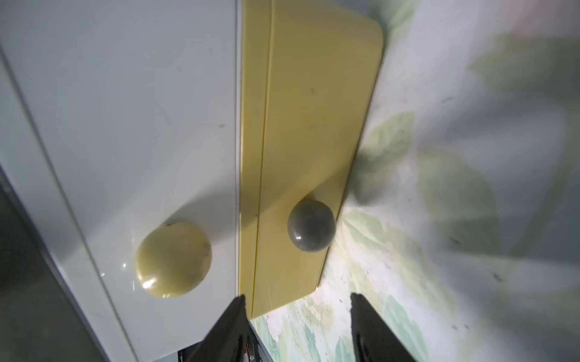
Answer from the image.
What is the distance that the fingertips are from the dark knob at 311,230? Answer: 4 centimeters
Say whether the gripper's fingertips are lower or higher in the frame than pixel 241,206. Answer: lower
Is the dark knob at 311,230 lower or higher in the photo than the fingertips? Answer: higher
